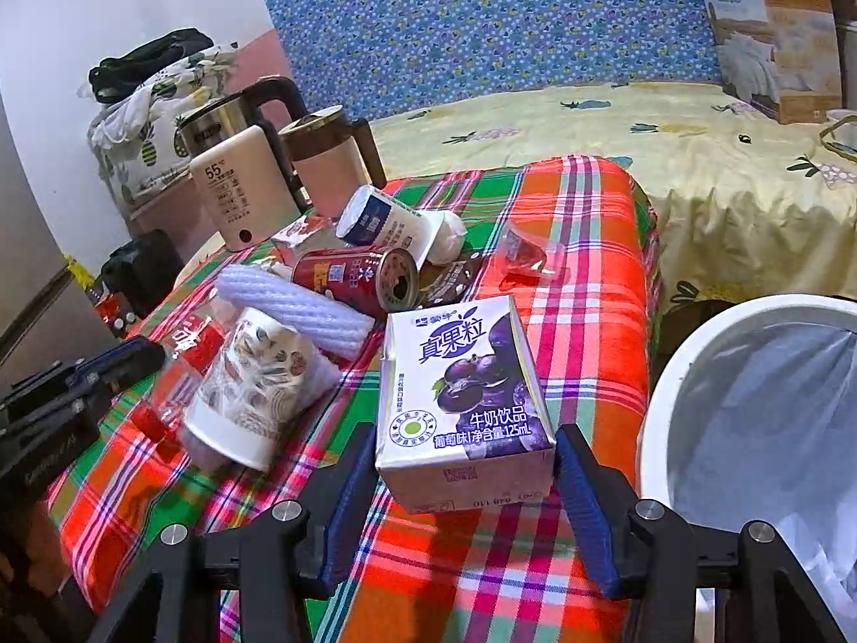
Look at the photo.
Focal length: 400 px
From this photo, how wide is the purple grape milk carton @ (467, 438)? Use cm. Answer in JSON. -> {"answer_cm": 5.0}
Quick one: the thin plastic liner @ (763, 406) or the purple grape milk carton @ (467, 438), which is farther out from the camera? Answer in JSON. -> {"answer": "thin plastic liner"}
